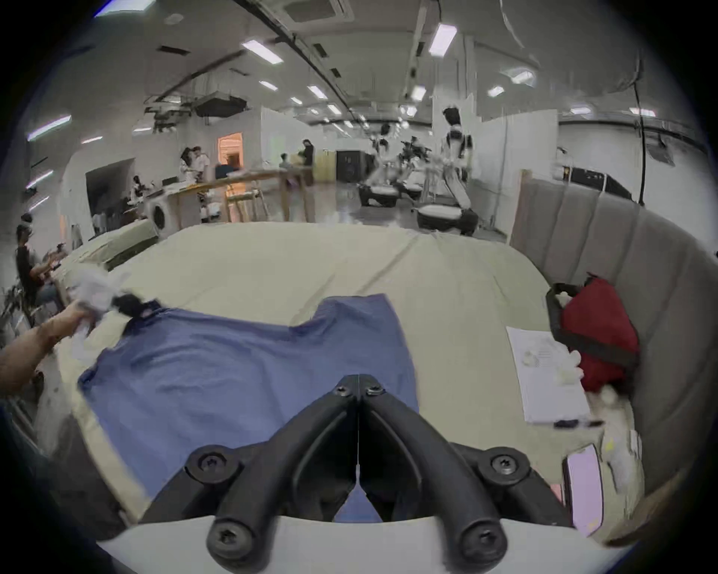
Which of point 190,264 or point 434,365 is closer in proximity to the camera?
point 434,365

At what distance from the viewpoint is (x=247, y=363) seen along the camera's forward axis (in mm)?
289

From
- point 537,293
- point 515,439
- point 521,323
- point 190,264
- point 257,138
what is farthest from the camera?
point 257,138

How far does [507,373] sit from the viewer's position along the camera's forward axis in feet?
0.912

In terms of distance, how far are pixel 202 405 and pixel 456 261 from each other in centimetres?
72.8

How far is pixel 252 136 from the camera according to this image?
514.7cm

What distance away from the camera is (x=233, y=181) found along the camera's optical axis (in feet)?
5.346

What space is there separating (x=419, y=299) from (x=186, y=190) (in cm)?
260.5

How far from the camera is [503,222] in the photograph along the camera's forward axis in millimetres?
2427

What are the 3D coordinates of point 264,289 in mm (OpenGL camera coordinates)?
(-231, -5, -488)

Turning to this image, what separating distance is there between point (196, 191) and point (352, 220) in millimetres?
2025

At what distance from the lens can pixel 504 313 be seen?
15.97 inches

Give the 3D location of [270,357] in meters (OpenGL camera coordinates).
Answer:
(-0.141, -0.111, -0.306)

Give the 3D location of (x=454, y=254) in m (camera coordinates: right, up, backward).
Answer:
(0.331, 0.114, -0.688)

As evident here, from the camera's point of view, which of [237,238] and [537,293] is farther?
[237,238]

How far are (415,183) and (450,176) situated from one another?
260.7 cm

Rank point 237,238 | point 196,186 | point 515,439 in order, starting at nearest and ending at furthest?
point 515,439
point 237,238
point 196,186

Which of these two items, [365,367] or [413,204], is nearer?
[365,367]

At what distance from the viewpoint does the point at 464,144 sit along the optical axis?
1693mm

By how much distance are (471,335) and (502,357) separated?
0.076 m

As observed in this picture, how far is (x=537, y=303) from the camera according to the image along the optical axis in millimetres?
429

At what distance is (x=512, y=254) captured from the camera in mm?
697

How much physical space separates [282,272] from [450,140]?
7.134 ft
